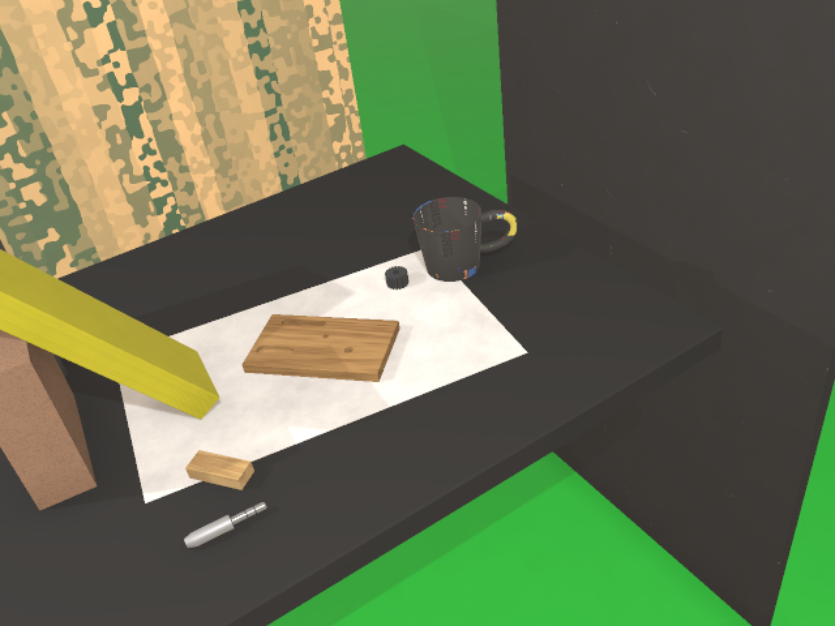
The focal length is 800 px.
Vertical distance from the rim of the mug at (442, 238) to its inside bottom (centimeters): 6.7
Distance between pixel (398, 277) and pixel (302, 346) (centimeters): 14.0
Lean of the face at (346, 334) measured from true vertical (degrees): 90
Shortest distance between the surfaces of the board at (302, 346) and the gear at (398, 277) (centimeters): 6.7
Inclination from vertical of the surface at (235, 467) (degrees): 89
